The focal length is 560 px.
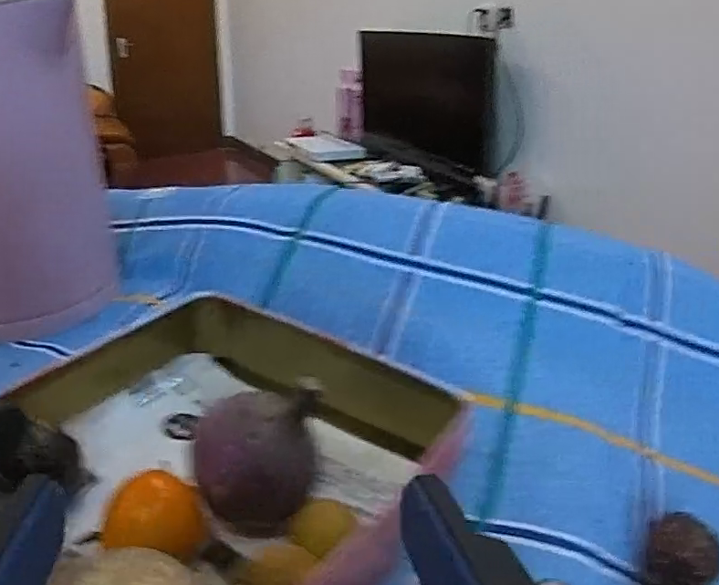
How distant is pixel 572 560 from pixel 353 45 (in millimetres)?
2633

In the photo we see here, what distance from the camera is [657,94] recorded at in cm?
123.6

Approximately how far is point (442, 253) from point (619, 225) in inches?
51.37

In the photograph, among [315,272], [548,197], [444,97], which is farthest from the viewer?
[444,97]

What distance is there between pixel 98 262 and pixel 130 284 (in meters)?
0.043

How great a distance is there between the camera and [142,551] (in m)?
0.141

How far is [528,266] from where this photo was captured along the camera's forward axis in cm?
33.2

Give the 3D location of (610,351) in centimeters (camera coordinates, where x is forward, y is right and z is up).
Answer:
(29.5, 14.5, -3.0)

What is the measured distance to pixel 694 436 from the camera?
25.8cm

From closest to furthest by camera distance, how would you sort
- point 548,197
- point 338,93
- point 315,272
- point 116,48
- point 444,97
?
point 315,272
point 548,197
point 444,97
point 338,93
point 116,48

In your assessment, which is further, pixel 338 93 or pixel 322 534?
pixel 338 93

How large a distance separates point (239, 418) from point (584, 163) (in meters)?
1.561

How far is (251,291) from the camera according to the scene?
1.142ft

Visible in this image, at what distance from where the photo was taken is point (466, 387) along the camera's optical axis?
28.7 cm

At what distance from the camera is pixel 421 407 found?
0.739 ft

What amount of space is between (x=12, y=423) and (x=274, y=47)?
140.76 inches

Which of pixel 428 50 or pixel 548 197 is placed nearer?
pixel 548 197

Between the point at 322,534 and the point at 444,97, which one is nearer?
the point at 322,534

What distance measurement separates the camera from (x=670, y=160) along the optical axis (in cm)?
125.3

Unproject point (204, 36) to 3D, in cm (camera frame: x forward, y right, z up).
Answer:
(402.1, -112.8, 207.4)

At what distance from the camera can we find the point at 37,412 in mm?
206

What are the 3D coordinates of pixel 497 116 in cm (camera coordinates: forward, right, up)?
(178.8, 48.4, 58.7)

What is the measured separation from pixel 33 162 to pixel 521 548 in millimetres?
322
